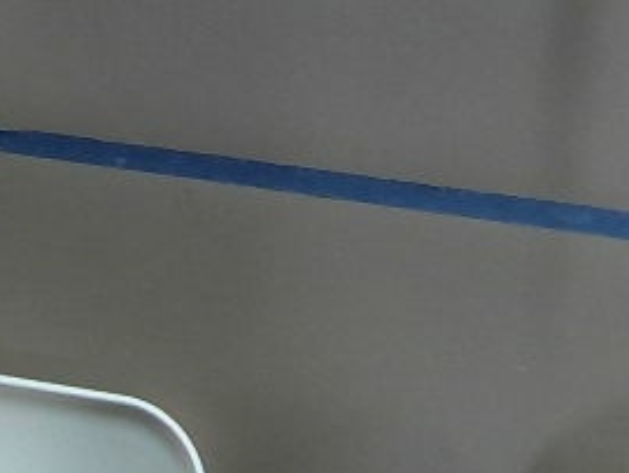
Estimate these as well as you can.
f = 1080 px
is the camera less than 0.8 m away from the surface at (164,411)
Yes
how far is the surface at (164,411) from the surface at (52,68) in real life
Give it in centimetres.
13.6
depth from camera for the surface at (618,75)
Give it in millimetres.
403
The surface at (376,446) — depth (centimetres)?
40.7
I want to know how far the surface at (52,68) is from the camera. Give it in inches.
15.8
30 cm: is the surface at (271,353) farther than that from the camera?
Yes
